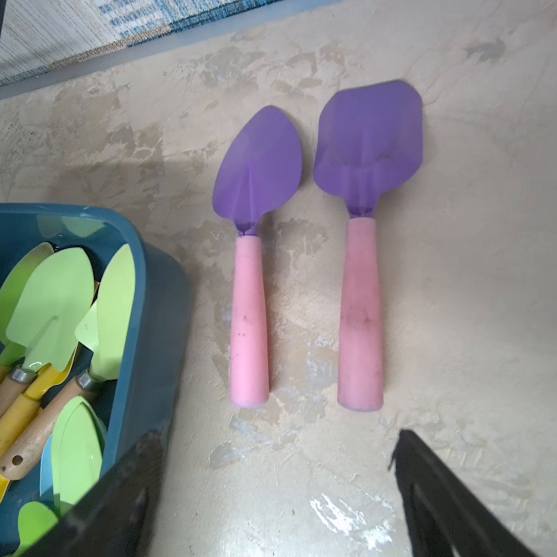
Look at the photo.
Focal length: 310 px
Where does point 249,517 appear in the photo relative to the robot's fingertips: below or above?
below
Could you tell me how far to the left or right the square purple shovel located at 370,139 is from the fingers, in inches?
2.1 in right
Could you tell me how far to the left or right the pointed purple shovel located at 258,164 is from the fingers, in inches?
0.7 in left
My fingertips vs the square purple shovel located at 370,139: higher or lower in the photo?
lower
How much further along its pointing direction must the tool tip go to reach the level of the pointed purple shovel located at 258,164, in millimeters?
168 mm
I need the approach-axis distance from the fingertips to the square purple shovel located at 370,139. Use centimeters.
14.6 cm
